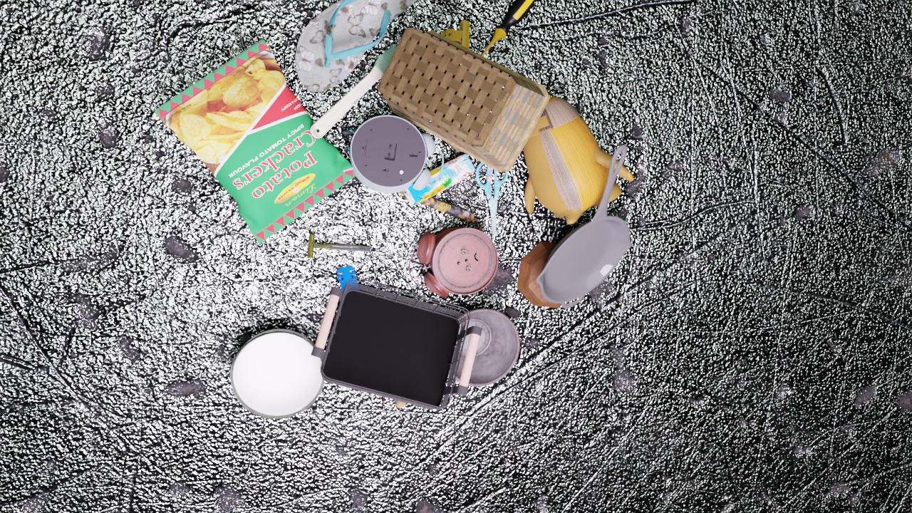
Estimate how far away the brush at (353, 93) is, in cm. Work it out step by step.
Edge pixels: (395, 49), (312, 135)
Real size across the line of sight ≈ 19.3 cm
Size in the image = √((395 − 312)² + (135 − 49)²) = 120 px
Focal length ≈ 650 px
Distance from the camera = focal length × real size ÷ size in the image = 650 × 19.3 ÷ 120 = 104.5 cm
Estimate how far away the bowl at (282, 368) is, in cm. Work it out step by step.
Edge pixels: (229, 376), (322, 376)
Real size across the line of sight ≈ 15.8 cm
Size in the image = 322 − 229 = 93 px
Distance from the camera = focal length × real size ÷ size in the image = 650 × 15.8 ÷ 93 = 110.4 cm
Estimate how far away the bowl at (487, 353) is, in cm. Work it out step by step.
Edge pixels: (486, 308), (486, 386)
Real size across the line of sight ≈ 14.1 cm
Size in the image = 386 − 308 = 78 px
Distance from the camera = focal length × real size ÷ size in the image = 650 × 14.1 ÷ 78 = 117.5 cm
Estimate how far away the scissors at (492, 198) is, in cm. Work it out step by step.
Edge pixels: (507, 171), (493, 237)
Real size across the line of sight ≈ 12.3 cm
Size in the image = √((507 − 493)² + (237 − 171)²) = 67 px
Distance from the camera = focal length × real size ÷ size in the image = 650 × 12.3 ÷ 67 = 119.3 cm
